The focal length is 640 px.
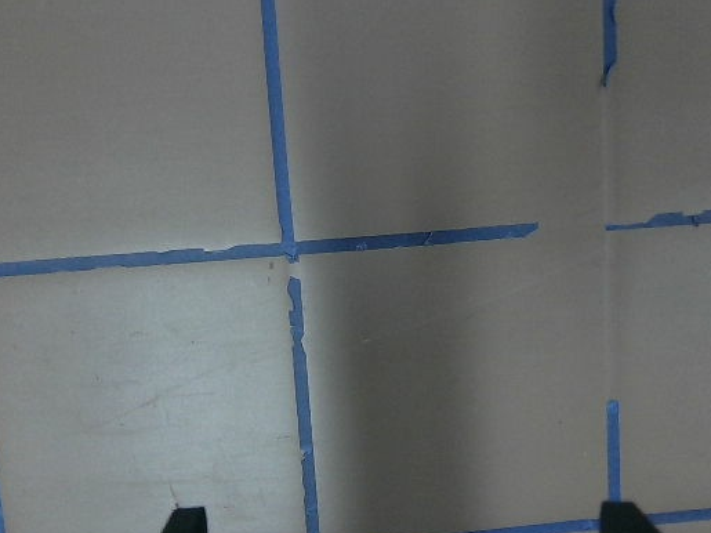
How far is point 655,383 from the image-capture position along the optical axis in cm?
50.0

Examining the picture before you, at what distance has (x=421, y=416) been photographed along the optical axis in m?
0.493

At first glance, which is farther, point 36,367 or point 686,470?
point 686,470

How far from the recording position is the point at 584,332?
0.493 meters

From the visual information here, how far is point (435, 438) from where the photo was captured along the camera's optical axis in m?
0.496

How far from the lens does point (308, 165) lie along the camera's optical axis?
469mm

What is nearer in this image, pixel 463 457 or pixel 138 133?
pixel 138 133

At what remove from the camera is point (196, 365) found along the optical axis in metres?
0.481

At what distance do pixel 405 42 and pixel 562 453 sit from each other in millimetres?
337

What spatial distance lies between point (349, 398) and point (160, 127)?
0.802ft

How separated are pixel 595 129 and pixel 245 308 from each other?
29.3 cm

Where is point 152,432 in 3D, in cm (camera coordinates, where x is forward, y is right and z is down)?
(48.5, -15.5, 12.8)

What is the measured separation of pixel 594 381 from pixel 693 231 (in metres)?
0.137

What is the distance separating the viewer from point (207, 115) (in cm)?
46.2

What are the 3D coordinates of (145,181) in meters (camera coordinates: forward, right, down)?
(0.465, -0.152, -0.062)

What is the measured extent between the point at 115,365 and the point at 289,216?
0.173 m

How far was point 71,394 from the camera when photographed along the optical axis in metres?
0.478

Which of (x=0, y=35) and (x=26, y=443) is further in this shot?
(x=26, y=443)

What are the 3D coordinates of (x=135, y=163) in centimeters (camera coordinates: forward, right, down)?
(46.3, -15.9, -7.4)

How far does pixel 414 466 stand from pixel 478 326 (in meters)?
0.121

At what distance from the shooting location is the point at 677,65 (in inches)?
18.70
